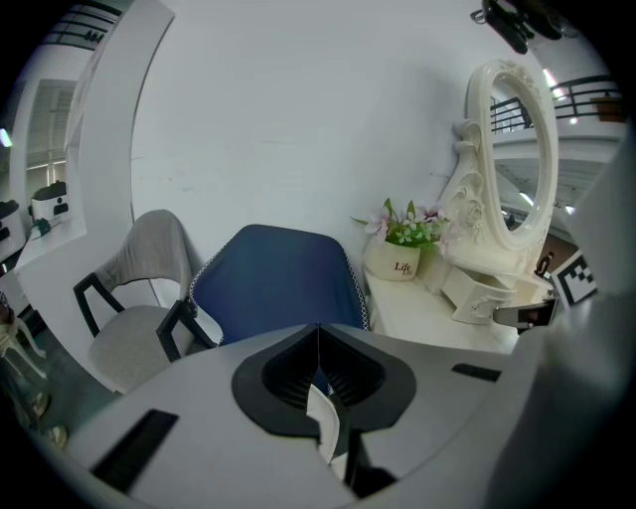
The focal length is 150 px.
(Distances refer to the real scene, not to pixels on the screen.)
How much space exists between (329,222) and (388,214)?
155mm

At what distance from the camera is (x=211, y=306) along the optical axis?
1.177 ft

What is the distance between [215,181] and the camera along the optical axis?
1.184 ft

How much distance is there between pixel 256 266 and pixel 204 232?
0.253 meters

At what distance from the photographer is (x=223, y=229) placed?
411mm

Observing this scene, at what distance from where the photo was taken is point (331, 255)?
356 mm

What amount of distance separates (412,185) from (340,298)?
1.075 ft

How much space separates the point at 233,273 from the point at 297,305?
0.185m

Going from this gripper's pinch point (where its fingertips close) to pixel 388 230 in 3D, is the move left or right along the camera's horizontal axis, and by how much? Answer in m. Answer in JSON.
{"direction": "right", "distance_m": 0.128}

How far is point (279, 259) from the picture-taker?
356 millimetres

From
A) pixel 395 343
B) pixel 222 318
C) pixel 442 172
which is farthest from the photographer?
pixel 222 318

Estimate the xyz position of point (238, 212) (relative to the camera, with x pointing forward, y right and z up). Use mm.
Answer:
(387, -218, 116)

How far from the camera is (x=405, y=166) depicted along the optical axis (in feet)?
0.990

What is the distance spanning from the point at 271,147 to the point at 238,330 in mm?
502

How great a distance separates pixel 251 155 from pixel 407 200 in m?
0.411

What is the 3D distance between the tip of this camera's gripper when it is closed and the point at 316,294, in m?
0.231

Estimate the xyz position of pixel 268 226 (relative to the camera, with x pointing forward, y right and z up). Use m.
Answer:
(0.389, -0.129, 0.073)

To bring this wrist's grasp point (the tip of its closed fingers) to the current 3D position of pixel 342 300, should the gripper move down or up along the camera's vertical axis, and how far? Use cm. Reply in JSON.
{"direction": "down", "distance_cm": 5.5}

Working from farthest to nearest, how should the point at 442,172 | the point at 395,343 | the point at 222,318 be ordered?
the point at 222,318 → the point at 442,172 → the point at 395,343

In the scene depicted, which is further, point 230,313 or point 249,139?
point 230,313

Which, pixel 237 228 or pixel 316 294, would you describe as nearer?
pixel 316 294

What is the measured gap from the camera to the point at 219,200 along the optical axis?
0.381 meters

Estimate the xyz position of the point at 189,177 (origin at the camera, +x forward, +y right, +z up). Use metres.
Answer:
(0.361, -0.403, 0.241)

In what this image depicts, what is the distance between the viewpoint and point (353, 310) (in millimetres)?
319

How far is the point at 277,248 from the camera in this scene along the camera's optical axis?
36.4 centimetres

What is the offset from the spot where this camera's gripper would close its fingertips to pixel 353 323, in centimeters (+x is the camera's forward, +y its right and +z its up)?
(20.1, 7.3, -10.2)
